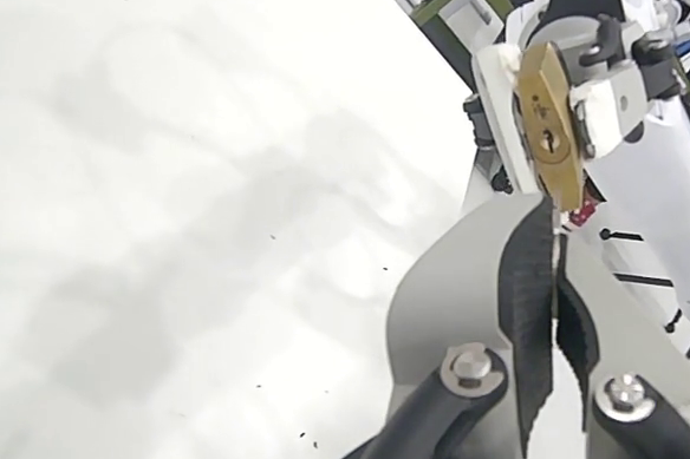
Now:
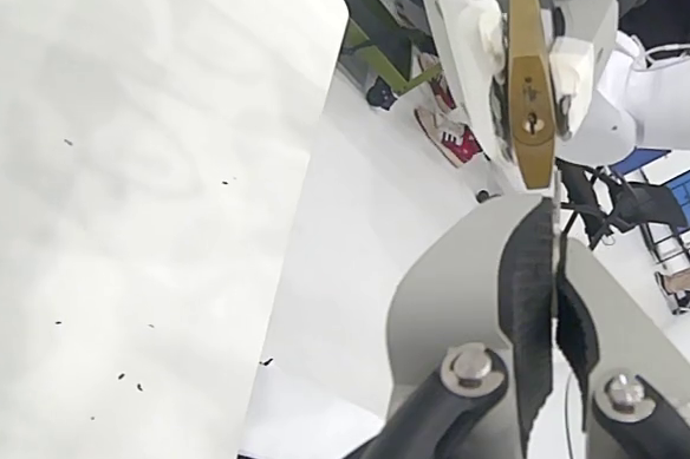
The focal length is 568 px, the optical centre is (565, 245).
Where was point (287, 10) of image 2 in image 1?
[436, 117]
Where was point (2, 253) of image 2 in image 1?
[222, 328]
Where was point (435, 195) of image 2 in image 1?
hidden
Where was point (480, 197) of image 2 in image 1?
hidden
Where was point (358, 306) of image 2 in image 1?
hidden
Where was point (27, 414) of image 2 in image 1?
out of view
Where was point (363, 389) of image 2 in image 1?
out of view
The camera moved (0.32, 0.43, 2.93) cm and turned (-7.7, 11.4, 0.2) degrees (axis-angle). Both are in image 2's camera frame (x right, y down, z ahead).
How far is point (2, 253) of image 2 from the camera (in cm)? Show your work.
Same point in image 1: (222, 328)
Lens distortion: too large to triangulate
Depth ~ 22.8 cm
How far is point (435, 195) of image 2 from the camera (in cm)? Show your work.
Same point in image 1: hidden, so can't triangulate
Depth ~ 217.0 cm
